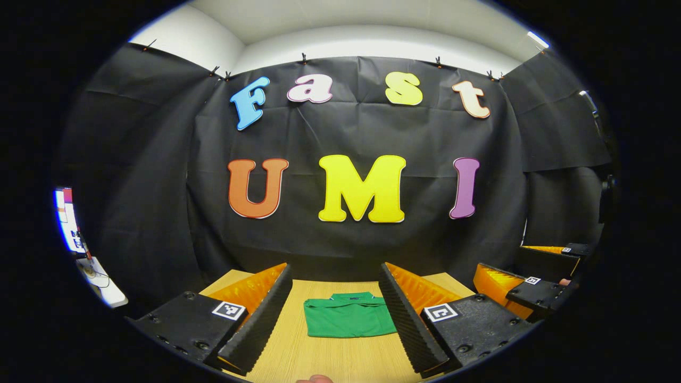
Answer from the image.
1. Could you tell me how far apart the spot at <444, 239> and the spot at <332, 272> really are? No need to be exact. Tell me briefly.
Best guess: 53 cm.
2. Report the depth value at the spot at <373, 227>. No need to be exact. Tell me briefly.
66 cm from the camera.
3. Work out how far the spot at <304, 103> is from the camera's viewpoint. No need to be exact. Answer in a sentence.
I'd say 64 cm.
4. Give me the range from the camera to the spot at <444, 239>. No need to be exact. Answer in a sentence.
The spot at <444, 239> sits about 63 cm away.
